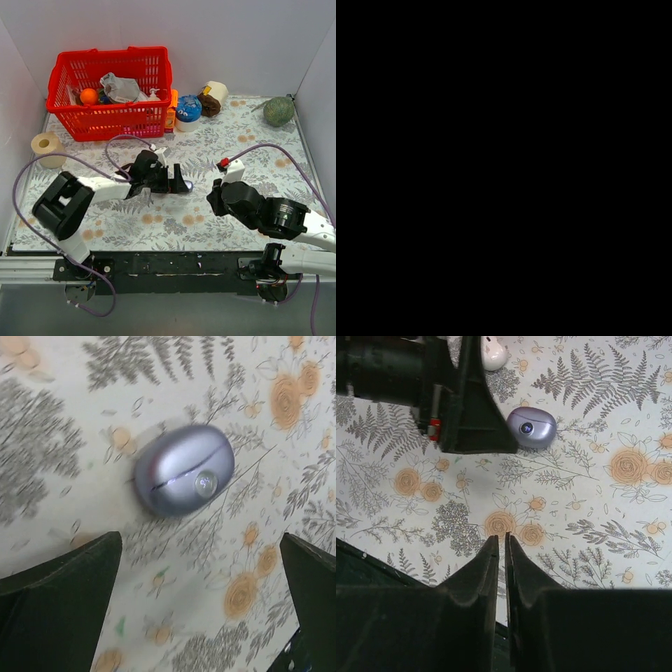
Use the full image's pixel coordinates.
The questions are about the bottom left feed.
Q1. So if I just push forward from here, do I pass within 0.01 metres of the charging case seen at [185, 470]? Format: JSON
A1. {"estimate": false}

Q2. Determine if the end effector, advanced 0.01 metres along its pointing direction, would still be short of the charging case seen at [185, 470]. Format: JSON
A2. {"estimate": true}

